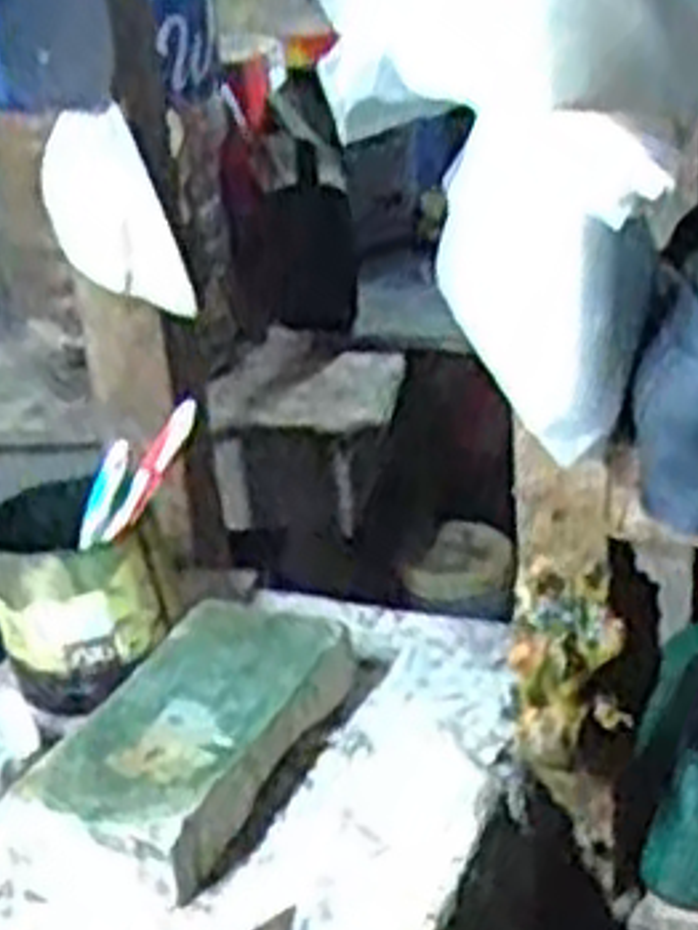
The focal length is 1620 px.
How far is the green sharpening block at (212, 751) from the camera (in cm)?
77.0
